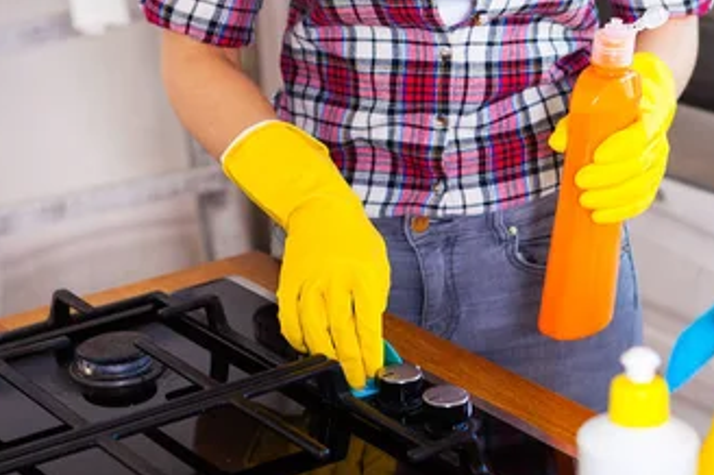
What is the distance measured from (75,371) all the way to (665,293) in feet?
4.75

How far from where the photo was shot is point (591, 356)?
1666 mm

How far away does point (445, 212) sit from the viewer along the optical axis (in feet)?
5.32

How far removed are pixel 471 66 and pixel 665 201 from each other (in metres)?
1.05

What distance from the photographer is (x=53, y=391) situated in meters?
1.34

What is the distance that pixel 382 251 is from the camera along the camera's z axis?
1.42 metres

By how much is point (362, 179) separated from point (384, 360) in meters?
0.31

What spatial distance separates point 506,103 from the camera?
162cm

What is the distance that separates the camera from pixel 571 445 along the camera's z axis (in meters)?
1.25

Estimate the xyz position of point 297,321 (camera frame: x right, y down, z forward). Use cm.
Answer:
(-5, 7, 138)

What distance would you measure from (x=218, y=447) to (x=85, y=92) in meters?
1.91

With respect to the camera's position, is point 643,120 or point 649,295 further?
point 649,295

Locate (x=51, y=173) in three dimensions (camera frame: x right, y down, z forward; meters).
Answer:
(-0.55, -0.11, 3.06)

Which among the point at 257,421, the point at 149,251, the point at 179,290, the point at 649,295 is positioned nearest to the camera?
the point at 257,421

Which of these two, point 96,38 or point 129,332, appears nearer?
point 129,332

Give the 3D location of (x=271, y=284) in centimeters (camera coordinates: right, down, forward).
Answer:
(-8, 4, 161)

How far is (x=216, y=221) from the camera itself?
3232 millimetres

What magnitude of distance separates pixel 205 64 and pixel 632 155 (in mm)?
468

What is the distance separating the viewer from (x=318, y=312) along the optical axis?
1.36m

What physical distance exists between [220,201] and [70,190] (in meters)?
0.29

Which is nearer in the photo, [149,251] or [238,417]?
[238,417]

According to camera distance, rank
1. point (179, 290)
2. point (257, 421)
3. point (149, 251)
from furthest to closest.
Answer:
1. point (149, 251)
2. point (179, 290)
3. point (257, 421)

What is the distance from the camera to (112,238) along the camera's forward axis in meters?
3.18
